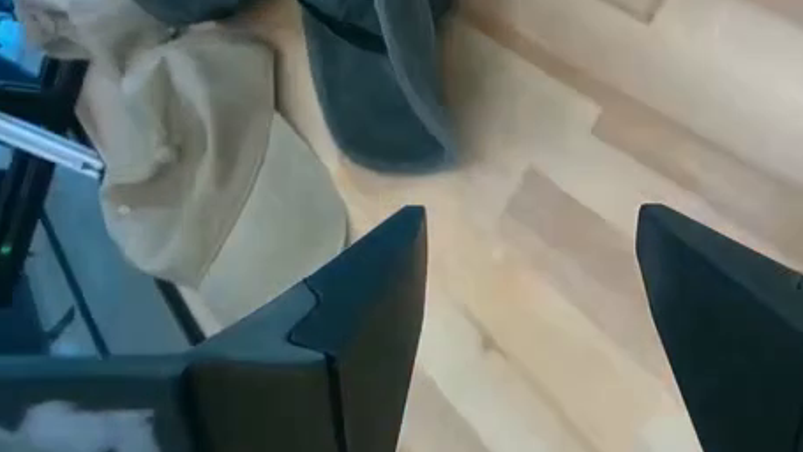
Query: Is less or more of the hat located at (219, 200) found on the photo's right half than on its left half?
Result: less
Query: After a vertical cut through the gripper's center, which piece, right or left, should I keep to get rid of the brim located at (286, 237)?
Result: right
